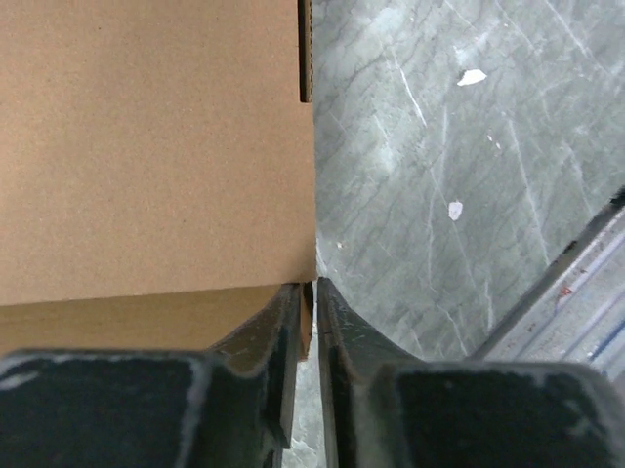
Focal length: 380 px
distance from camera to the spot at (x=335, y=188) - 19.6 centimetres
the spot at (x=399, y=16) depth (from camera) - 19.0 centimetres
the spot at (x=148, y=137) observed depth - 11.3 centimetres
viewer distance to the spot at (x=76, y=188) - 11.3 centimetres
the spot at (x=533, y=377) z distance from camera - 3.1 centimetres
dist the spot at (x=112, y=99) to the spot at (x=148, y=137) - 1.4 centimetres
